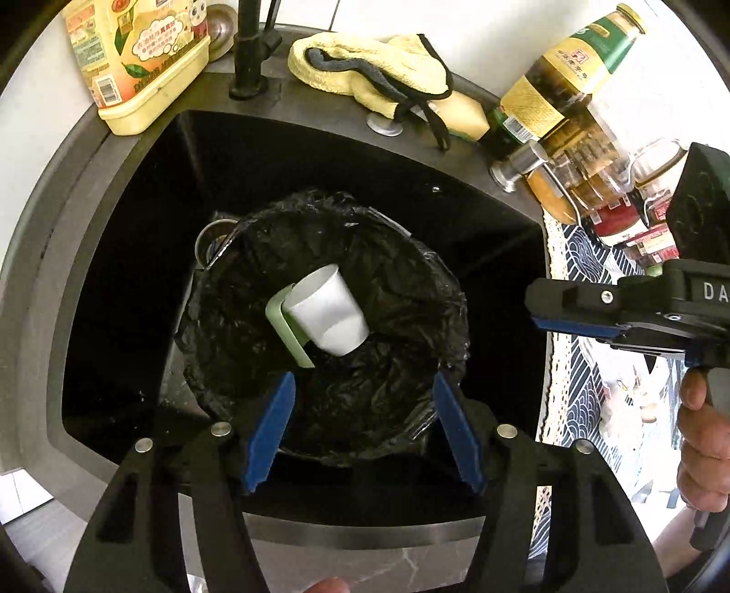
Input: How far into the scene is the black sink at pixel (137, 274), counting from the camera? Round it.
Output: ~0.20 m
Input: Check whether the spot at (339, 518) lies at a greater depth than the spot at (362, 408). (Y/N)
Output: N
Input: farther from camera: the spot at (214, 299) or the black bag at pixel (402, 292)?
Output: the black bag at pixel (402, 292)
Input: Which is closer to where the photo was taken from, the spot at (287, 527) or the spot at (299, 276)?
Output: the spot at (287, 527)
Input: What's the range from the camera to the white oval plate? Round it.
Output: no white oval plate in view
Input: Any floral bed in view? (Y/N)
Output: N
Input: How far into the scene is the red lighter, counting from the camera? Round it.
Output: not in this picture
